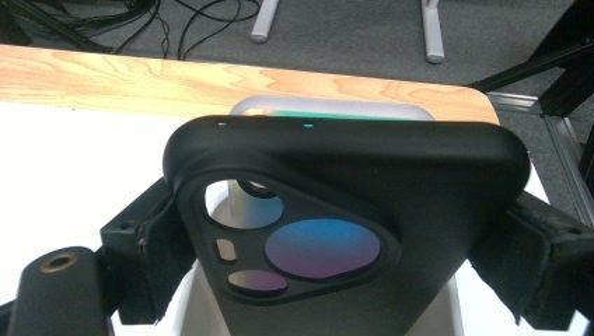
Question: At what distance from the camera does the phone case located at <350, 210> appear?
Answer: 67 mm

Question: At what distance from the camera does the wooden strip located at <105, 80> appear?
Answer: 320 mm

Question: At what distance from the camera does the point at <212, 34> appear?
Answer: 1342 mm

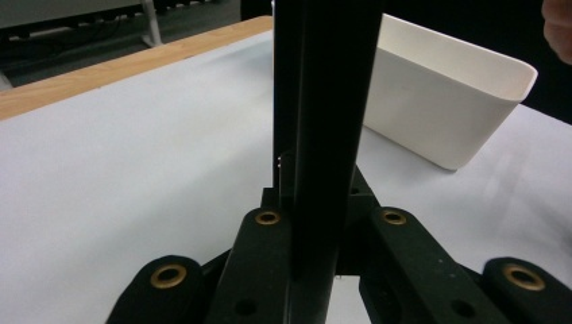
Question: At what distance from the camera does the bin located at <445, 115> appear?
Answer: 271 mm

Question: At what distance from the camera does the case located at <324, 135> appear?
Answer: 60 mm

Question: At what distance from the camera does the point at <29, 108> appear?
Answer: 343 mm

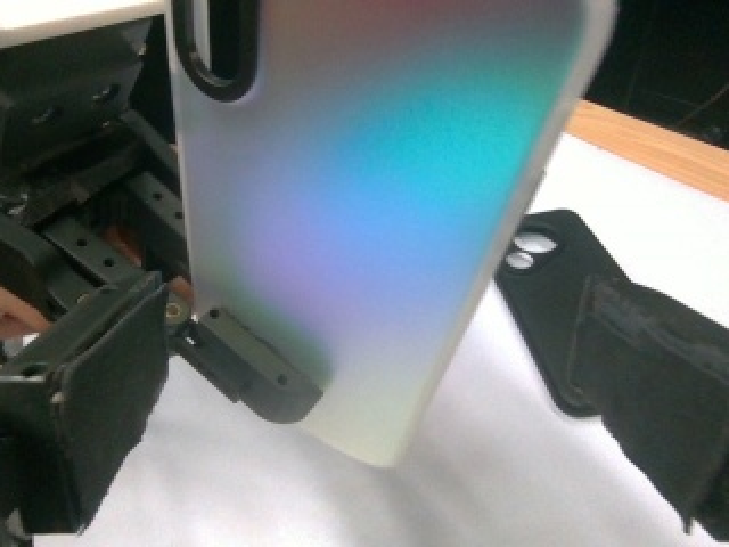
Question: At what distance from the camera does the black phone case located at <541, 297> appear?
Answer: 324 mm

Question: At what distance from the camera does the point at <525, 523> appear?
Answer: 237 mm

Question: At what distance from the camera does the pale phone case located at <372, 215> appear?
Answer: 86 mm

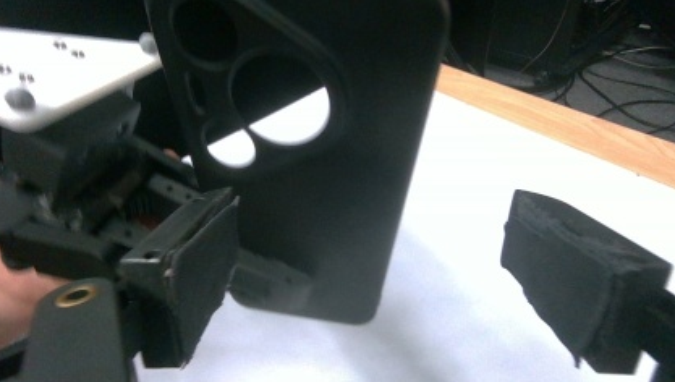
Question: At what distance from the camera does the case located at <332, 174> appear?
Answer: 125 mm

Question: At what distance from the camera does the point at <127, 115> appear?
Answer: 159 mm

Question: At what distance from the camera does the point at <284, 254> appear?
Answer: 156 mm

